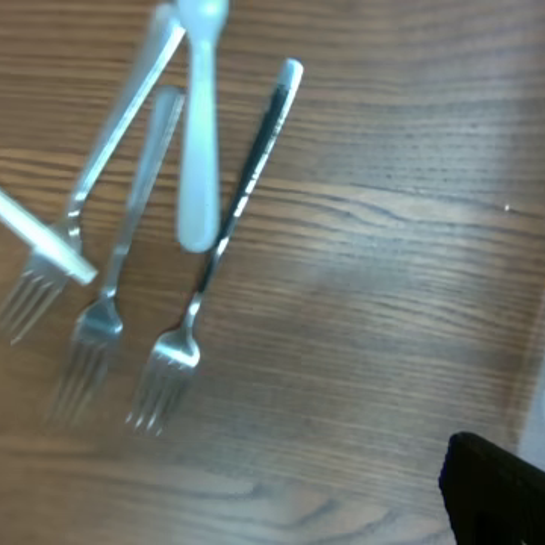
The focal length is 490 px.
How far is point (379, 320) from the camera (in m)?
0.25
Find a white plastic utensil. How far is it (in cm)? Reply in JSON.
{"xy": [202, 150], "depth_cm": 25.2}
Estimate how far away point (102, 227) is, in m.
0.27
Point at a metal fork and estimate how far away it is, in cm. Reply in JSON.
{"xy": [176, 355], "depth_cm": 26.5}
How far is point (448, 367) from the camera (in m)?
0.24
